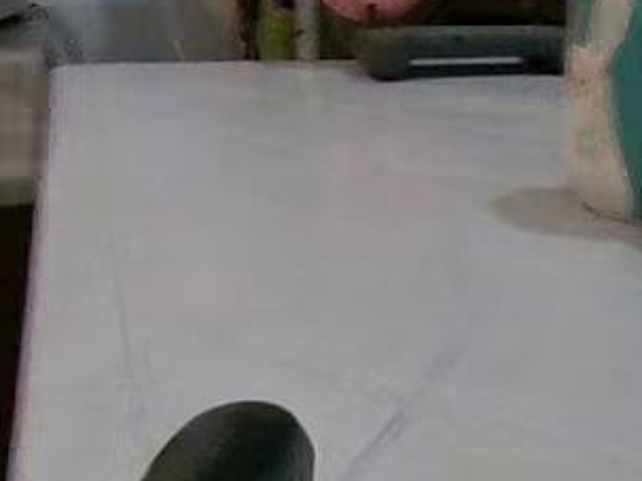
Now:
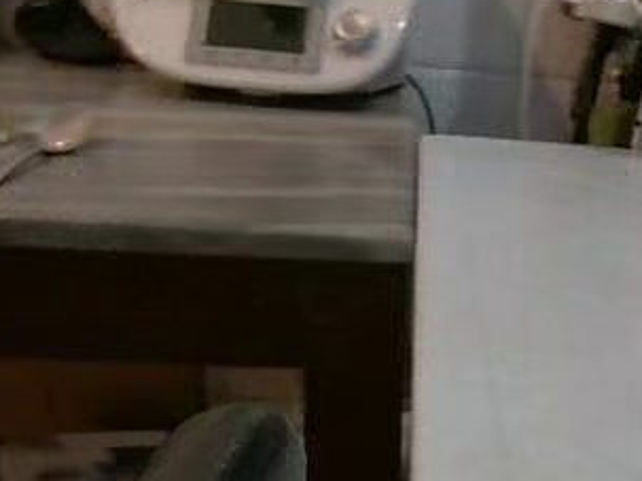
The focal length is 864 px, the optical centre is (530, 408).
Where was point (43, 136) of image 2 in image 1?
out of view
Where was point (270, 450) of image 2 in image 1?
on the gripper
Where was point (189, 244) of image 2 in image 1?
out of view
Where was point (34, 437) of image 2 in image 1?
out of view
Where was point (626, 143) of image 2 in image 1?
[292, 55]
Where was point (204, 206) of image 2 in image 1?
out of view
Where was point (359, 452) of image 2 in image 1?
hidden
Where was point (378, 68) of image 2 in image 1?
out of view
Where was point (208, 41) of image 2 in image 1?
out of view
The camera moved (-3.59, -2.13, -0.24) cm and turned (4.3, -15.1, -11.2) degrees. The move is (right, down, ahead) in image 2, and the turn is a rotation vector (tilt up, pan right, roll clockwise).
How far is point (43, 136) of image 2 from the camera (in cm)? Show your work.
Same point in image 1: out of view, so can't triangulate
Estimated depth ≈ 56.0 cm
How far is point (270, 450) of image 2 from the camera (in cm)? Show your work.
Same point in image 1: it moves with the camera, so can't triangulate
Estimated depth ≈ 8.9 cm
